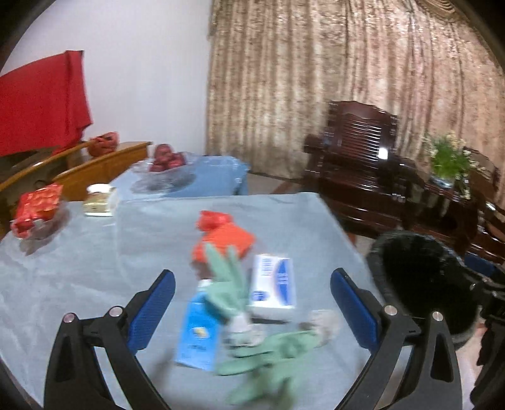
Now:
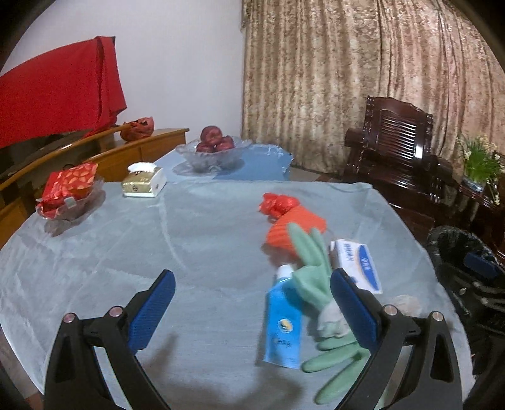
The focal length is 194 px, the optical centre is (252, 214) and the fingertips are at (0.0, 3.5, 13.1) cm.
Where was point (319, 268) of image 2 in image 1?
[229, 284]
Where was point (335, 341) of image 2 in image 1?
[246, 350]
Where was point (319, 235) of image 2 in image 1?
[233, 253]
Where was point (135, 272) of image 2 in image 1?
[92, 286]
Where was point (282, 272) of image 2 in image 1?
[202, 286]
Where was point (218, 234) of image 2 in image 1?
[158, 251]
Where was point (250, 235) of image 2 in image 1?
[185, 251]
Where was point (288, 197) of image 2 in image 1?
[222, 214]
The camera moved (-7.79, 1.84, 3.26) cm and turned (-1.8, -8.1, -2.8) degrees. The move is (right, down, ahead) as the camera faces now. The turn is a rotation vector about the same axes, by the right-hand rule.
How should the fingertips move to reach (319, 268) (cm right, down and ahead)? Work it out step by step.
Match in image 1: (229, 284)
Lens distortion: too large to triangulate
Depth by eye ≈ 20.6 cm
Right of the camera ≈ 7.6 cm
Down from the camera ≈ 6.1 cm
From the fingertips = (right, down, depth) - fingertips = (7.6, 6.1, 20.6) - (0.0, 3.5, 13.1) = (7.6, 2.6, 7.5) cm
Between the fingers? no
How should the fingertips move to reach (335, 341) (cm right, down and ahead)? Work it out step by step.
Match in image 1: (246, 350)
Lens distortion: too large to triangulate
Depth by eye ≈ 16.3 cm
Right of the camera ≈ 9.0 cm
Down from the camera ≈ 13.8 cm
From the fingertips = (right, down, depth) - fingertips = (9.0, 13.8, 16.3) - (0.0, 3.5, 13.1) = (9.0, 10.3, 3.2) cm
Between the fingers? no
